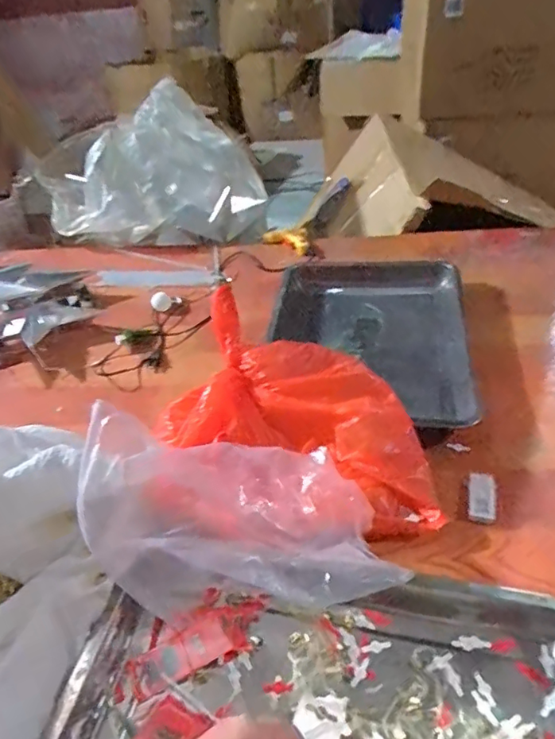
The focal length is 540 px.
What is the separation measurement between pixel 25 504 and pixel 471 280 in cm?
85.5

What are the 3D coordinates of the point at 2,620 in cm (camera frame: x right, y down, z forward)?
(-26.6, 24.4, 51.9)

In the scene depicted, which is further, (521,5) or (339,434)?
(521,5)

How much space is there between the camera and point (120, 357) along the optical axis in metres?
1.00

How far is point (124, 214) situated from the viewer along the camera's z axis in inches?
52.88

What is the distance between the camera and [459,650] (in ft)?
1.83

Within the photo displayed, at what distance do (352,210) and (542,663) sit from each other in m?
1.21

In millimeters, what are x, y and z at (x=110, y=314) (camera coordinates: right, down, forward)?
(-344, -114, 1100)

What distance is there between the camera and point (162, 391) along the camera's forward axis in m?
0.93

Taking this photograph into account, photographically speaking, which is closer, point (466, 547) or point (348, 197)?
point (466, 547)

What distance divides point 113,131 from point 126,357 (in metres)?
0.54

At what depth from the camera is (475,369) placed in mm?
857

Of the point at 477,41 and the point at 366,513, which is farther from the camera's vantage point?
the point at 477,41

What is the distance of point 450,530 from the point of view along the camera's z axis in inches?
25.44

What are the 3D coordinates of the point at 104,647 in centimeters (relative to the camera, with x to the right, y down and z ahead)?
(-17.9, 28.8, 55.5)

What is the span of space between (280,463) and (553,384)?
483 mm

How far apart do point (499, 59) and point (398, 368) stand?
48.02 inches

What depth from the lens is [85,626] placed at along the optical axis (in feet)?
1.79

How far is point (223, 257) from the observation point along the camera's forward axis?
122.5cm

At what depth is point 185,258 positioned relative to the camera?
1269mm

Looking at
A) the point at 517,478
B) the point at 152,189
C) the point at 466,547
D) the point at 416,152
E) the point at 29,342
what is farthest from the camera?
the point at 416,152

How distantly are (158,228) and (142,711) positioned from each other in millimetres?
1062

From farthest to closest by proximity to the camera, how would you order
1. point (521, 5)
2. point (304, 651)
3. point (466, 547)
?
1. point (521, 5)
2. point (466, 547)
3. point (304, 651)
